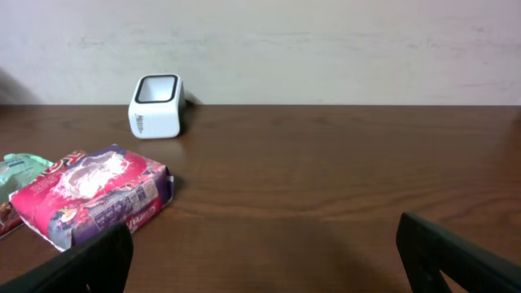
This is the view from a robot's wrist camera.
<question>How far is the snack located at [112, 188] from the end effector fingertips?</question>
<answer>Approximately 0.245 m.</answer>
